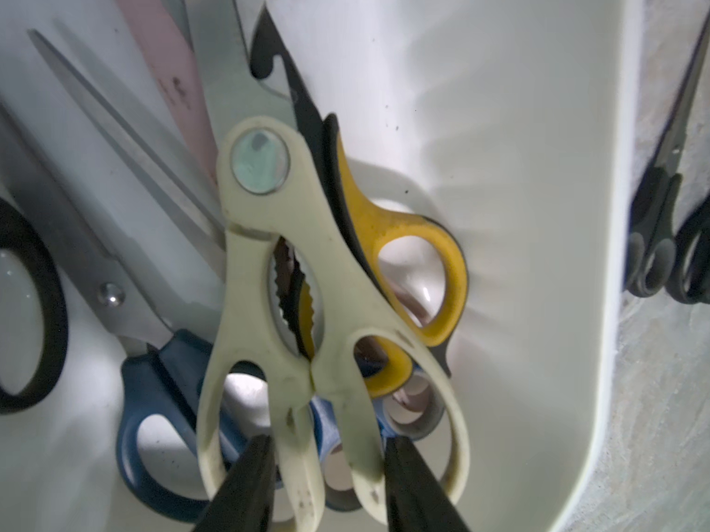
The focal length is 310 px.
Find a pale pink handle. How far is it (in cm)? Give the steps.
Location: (172, 75)
Opposite edges: (159, 89), (196, 71)
Size in the image = sqrt((196 - 159)^2 + (89 - 71)^2) = 41 px
Actual size ≈ 1.2 cm
Depth = focal length * actual size / size in the image = 310 * 1.2 / 41 = 9.1 cm
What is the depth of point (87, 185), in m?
0.091
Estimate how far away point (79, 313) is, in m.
0.098
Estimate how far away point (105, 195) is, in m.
0.093
